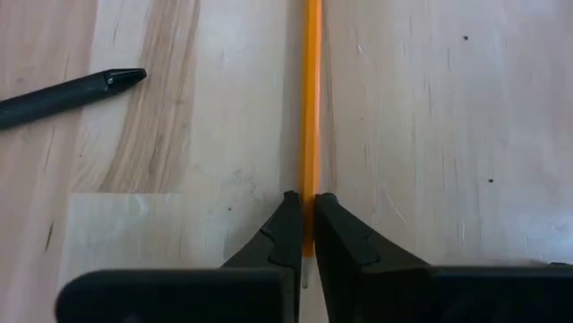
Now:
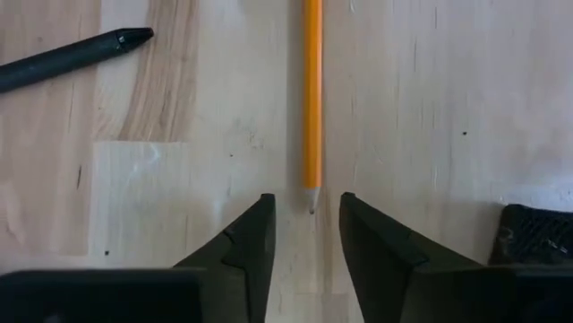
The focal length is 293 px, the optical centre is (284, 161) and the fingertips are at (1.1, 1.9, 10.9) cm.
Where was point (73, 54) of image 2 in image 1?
[56, 96]
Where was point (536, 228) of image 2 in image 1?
out of view
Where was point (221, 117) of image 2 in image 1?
[218, 167]
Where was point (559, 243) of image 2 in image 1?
out of view
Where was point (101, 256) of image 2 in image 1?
out of view
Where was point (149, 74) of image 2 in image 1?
[139, 118]
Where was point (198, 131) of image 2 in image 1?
[192, 181]
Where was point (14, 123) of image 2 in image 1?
out of view
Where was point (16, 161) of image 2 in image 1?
out of view
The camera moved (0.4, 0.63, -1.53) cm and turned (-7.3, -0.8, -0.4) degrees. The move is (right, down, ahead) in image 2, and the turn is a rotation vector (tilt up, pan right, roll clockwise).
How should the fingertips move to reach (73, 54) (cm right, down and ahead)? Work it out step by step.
In image 1: (56, 96)
Lens distortion: small
With the camera's turn undone = (56, 96) rotated by (7.3, 0.8, 0.4) degrees = (55, 55)
Parallax in x = 55 − 73 = -18 px
Pixels from centre = 55 − 284 = -229 px
Depth = (focal length × move right − pixels from centre × move ahead) ÷ parallax = (293 × 0.4 − (-229) × (-1.53)) ÷ (-18) = (117.2 − 350.37) ÷ (-18) = -233.17 ÷ (-18) = 13.0 cm
Right of the camera = (x − centre x) × depth ÷ focal length = (73 − 284) × 13.0 ÷ 293 = -9.4 cm
Down from the camera = (y − centre y) × depth ÷ focal length = (54 − 161) × 13.0 ÷ 293 = -4.7 cm
From the fingertips = (right, down, depth) − fingertips = (-9.4, -4.7, 13.0) − (1.1, 1.9, 10.9) = (-10.5, -6.6, 2.1) cm
Between the fingers? no
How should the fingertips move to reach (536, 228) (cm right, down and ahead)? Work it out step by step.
In image 1: out of view, so can't triangulate
Estimated depth ≈ 12.7 cm
Right of the camera ≈ 11.1 cm
Down from the camera ≈ 3.0 cm
From the fingertips = (right, down, depth) − fingertips = (11.1, 3.0, 12.7) − (1.1, 1.9, 10.9) = (10.0, 1.1, 1.8) cm
Between the fingers? no
